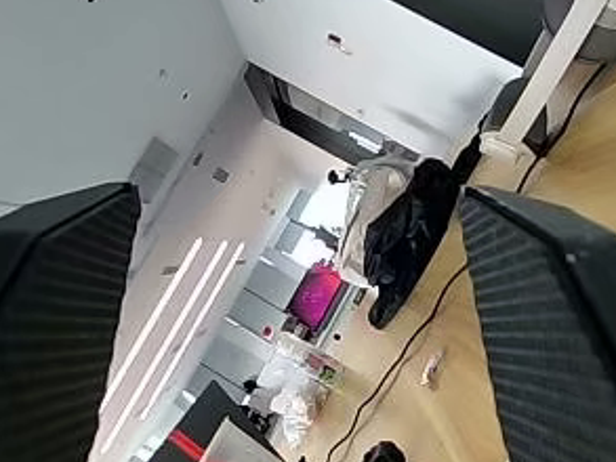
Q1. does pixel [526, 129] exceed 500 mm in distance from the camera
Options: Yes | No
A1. Yes

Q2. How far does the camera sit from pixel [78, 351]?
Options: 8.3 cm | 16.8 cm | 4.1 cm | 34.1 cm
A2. 8.3 cm

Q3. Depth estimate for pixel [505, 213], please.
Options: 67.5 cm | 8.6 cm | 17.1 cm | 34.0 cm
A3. 8.6 cm

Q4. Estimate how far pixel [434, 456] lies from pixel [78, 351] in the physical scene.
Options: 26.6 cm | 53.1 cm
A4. 53.1 cm

